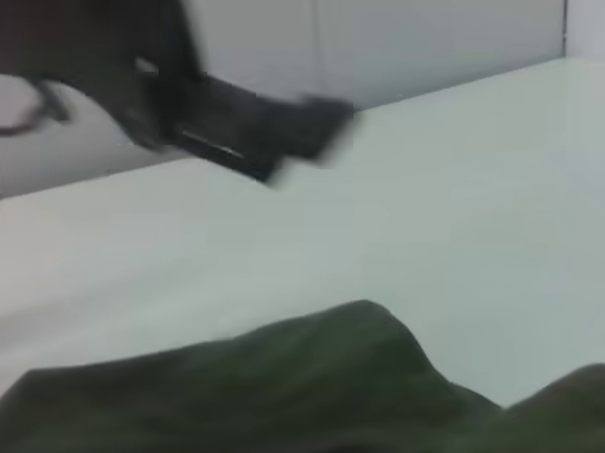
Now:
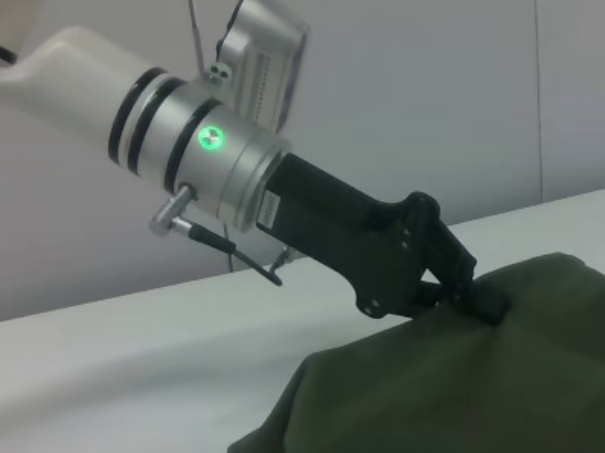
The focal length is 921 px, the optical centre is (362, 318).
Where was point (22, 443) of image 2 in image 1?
out of view
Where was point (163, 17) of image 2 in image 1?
out of view
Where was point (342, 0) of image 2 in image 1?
out of view
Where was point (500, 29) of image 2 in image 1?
out of view
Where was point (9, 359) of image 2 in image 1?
out of view
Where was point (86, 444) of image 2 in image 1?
out of view
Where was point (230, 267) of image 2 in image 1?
out of view
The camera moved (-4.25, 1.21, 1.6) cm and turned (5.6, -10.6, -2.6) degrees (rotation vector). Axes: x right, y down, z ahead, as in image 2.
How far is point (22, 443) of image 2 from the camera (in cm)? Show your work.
In image 1: out of view, so can't triangulate
Depth by eye ≈ 54.0 cm
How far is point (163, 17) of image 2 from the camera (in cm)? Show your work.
In image 1: out of view, so can't triangulate
Depth by eye ≈ 84.6 cm
